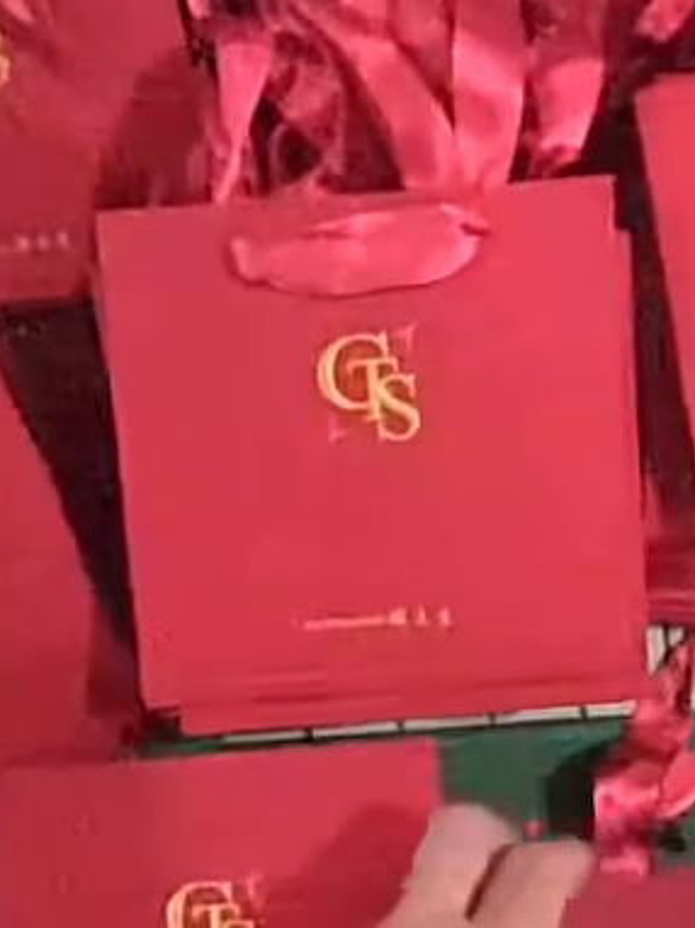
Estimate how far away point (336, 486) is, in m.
0.38
